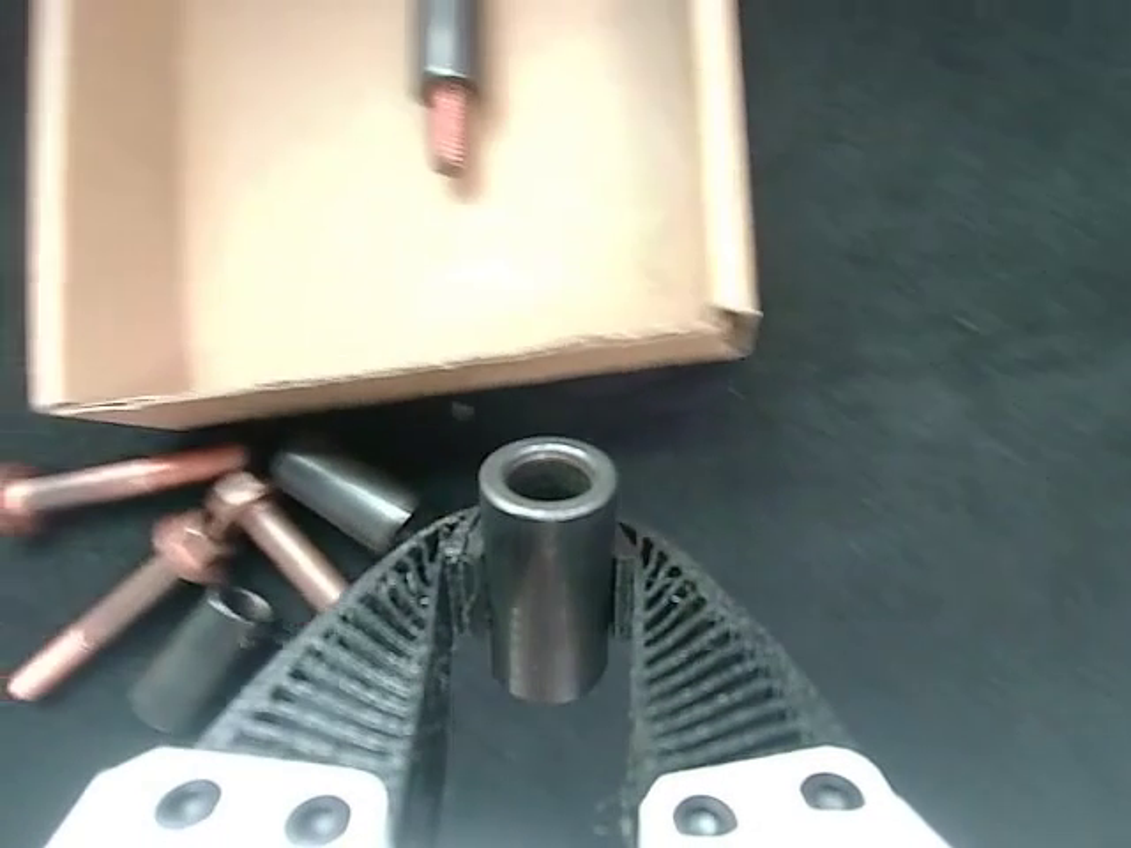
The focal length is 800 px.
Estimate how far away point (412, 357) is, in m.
0.199
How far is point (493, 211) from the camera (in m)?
0.199
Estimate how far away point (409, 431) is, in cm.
20.5
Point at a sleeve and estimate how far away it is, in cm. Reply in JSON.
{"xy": [548, 592], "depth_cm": 11.2}
